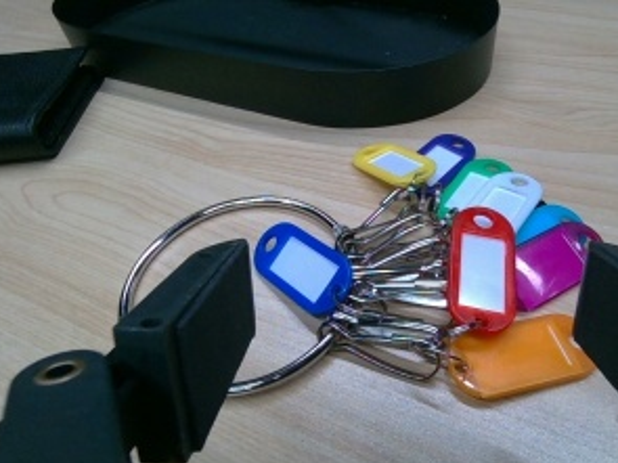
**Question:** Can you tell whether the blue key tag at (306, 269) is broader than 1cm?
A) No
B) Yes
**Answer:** B

